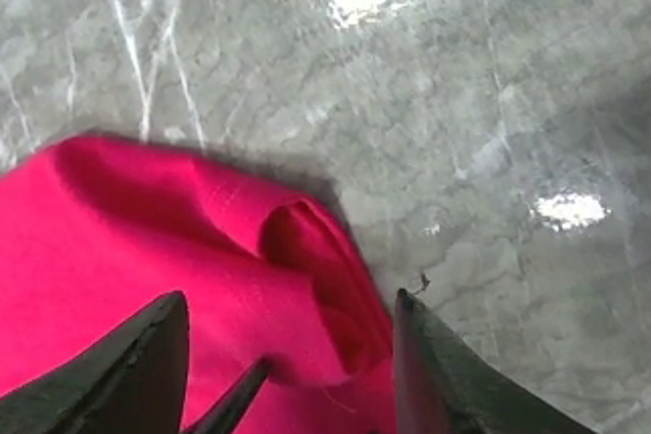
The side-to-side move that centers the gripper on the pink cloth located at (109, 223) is 6.0 cm to the left.
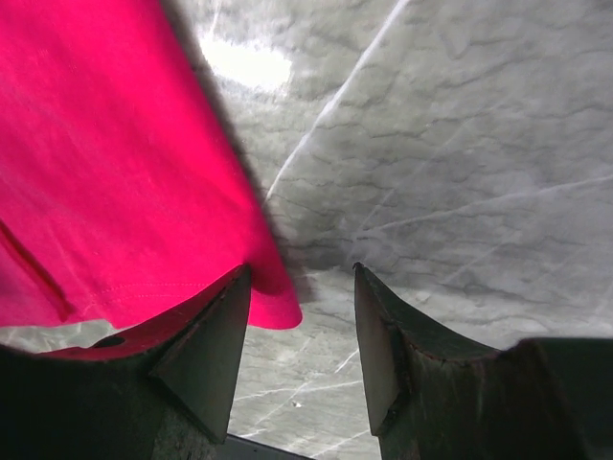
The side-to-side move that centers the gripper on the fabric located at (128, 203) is 6.8 cm to the left.
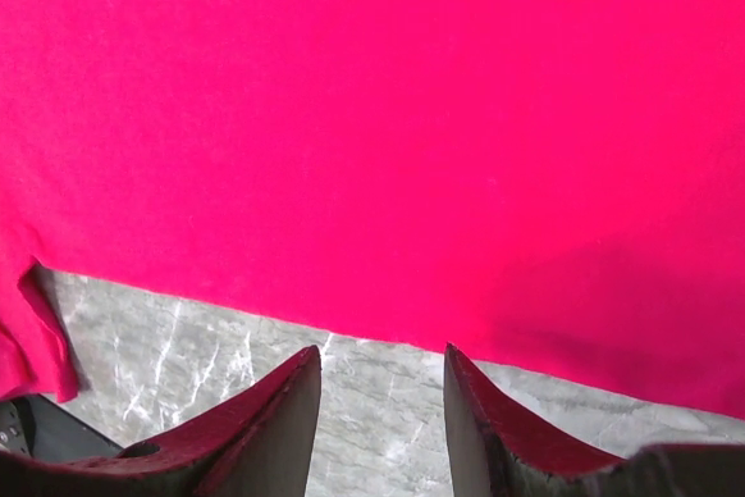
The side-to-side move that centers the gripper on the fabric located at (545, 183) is 4.9 cm to the right.
